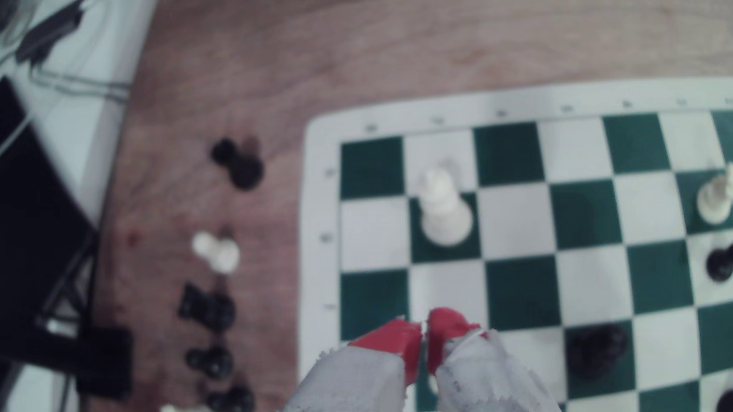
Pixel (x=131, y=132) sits 37 centimetres from the camera.
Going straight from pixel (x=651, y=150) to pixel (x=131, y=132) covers 35 centimetres.
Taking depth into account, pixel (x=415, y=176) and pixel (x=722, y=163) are 18 centimetres apart.
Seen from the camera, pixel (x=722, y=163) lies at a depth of 25 centimetres.
